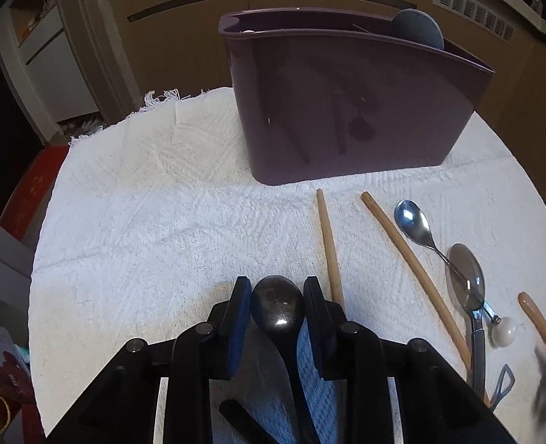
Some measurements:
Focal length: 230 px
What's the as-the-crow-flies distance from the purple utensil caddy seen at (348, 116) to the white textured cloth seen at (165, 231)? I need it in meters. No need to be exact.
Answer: About 0.14 meters
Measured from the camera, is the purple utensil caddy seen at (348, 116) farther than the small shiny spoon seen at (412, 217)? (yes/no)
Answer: No
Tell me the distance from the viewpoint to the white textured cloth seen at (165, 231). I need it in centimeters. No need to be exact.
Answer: About 15 centimeters
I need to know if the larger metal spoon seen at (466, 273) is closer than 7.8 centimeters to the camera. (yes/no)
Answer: No
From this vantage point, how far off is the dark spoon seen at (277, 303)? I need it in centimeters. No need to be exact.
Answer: About 11 centimeters
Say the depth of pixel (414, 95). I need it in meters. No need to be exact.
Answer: About 0.11 meters
